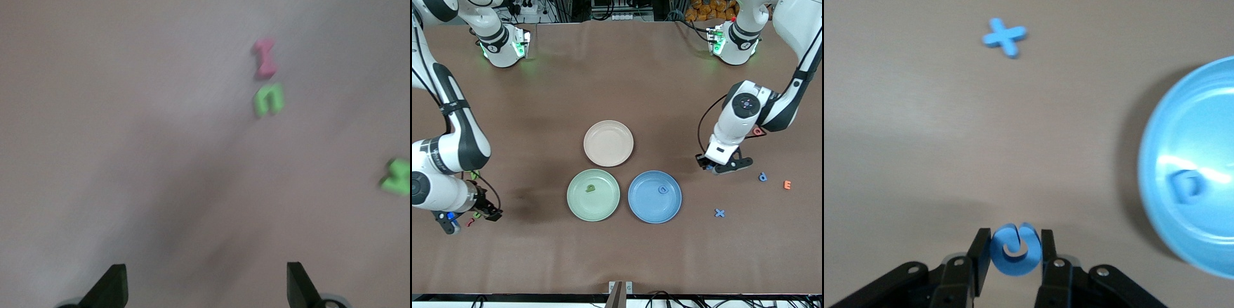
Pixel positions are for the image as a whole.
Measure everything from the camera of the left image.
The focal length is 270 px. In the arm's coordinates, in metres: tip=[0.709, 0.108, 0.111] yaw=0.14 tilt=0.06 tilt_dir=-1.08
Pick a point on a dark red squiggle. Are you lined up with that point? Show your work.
Dark red squiggle: at (265, 57)
Going straight down, the gripper lands at: (212, 207)
Gap right in the picture ≈ 0.050 m
Gap up in the picture ≈ 0.142 m
Picture right, in the arm's axes = (cos(yaw), sin(yaw)) = (cos(0.14), sin(0.14)) = (0.990, 0.140)
Picture up, in the arm's axes = (-sin(yaw), cos(yaw)) = (-0.140, 0.990)
Move = gap right × picture right + gap up × picture up = 0.050 × (0.990, 0.140) + 0.142 × (-0.140, 0.990) = (0.030, 0.148) m
Goal = tip + move = (0.709, 0.108) + (0.030, 0.148) = (0.739, 0.256) m
Length of the move = √(0.030² + 0.148²) = 0.151 m
Lined up (within 0.02 m)? 0.151 ≥ 0.02, so no
